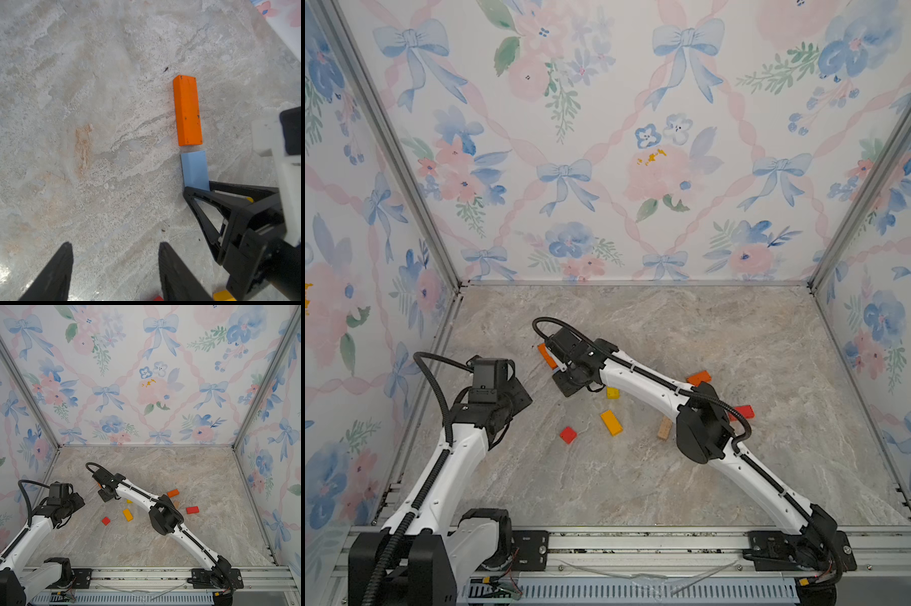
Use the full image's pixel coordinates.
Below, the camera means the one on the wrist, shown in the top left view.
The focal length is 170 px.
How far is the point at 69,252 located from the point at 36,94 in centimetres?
15.2

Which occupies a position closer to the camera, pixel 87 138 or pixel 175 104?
pixel 87 138

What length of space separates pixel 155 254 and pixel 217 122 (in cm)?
20.0

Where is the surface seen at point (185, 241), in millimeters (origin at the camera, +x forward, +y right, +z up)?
(229, 42, -111)

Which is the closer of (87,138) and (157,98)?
(87,138)

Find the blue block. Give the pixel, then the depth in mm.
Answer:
(195,169), 231 mm

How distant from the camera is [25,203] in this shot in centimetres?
14.1

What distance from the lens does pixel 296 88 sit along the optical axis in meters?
0.409

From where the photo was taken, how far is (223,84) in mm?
303

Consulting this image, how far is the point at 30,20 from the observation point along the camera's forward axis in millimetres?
162

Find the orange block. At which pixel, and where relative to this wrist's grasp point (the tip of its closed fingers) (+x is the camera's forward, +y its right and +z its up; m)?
(187,111), offset (0.145, 0.065, 0.100)

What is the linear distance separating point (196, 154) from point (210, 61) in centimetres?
15.2

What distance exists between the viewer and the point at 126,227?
0.627 ft

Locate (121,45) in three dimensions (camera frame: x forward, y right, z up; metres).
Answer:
(0.215, -0.039, 0.127)

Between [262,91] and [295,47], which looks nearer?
[262,91]

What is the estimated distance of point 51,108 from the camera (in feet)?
0.534

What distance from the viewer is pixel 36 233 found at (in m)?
0.144

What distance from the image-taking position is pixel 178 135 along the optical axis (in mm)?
239

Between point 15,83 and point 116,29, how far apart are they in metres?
0.139
